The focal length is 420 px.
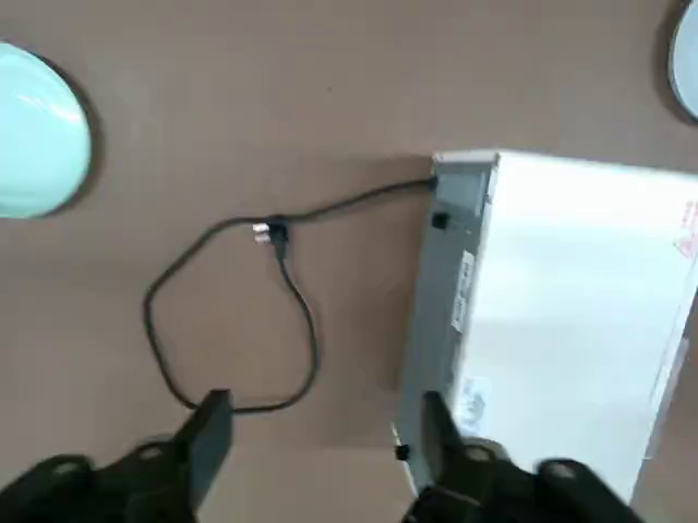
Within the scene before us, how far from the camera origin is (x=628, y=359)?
373 mm

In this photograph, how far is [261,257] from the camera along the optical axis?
1.738 feet

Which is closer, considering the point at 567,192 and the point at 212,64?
the point at 567,192

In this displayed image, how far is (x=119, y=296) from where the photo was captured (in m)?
0.530

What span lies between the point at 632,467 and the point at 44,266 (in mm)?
684

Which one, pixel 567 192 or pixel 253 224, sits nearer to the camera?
pixel 567 192

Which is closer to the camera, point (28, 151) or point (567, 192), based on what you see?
point (567, 192)

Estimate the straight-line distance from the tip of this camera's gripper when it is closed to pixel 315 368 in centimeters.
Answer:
42.5

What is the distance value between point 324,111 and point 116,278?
0.328 m

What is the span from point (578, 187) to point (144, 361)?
535 mm

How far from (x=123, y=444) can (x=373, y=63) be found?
23.42 inches

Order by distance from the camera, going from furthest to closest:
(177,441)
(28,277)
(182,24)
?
1. (28,277)
2. (182,24)
3. (177,441)

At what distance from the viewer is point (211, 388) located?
0.569m

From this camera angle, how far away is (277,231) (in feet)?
1.666

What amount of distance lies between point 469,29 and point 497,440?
44.0 cm

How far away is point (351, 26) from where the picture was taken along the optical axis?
47.2cm

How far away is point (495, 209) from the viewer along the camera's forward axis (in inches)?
13.02

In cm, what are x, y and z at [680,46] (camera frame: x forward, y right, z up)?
(49.1, 38.4, 25.8)

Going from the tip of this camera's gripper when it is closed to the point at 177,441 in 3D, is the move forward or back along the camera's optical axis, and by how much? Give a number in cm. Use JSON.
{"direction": "back", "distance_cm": 4.6}

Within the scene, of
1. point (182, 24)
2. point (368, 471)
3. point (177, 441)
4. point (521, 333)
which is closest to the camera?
point (177, 441)

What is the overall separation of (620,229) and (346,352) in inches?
13.80

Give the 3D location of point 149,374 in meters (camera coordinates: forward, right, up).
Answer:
(0.558, -0.266, -0.142)

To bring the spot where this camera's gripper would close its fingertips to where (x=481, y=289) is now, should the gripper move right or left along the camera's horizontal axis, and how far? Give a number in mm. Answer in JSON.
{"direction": "right", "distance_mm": 114}

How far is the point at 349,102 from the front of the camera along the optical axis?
0.491m

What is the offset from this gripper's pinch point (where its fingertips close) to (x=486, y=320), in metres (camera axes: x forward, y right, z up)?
(0.194, 0.121, 0.006)

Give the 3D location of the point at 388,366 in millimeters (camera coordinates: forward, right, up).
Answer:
(577, 52, -135)

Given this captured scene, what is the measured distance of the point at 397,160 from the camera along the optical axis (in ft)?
1.677
